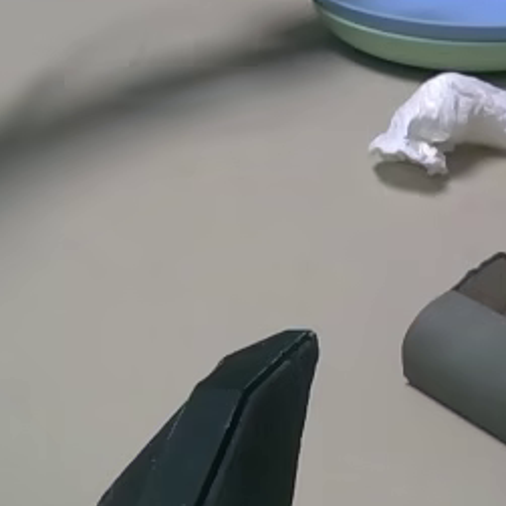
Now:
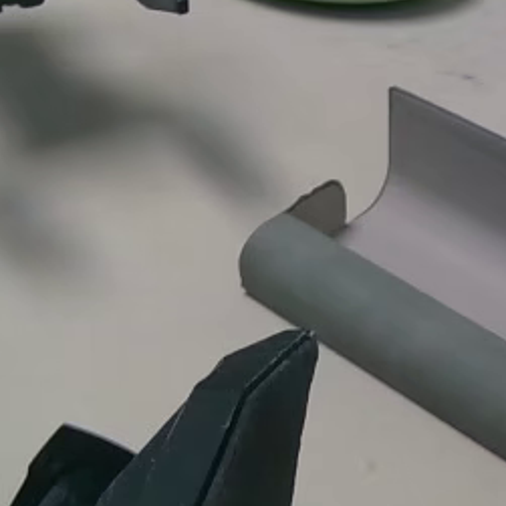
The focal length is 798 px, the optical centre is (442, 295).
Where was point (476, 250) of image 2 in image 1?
out of view
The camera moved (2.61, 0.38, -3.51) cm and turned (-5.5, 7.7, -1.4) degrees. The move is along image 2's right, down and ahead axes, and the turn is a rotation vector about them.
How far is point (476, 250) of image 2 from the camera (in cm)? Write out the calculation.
Same point in image 1: out of view, so can't triangulate
Depth by eye ~ 31.4 cm
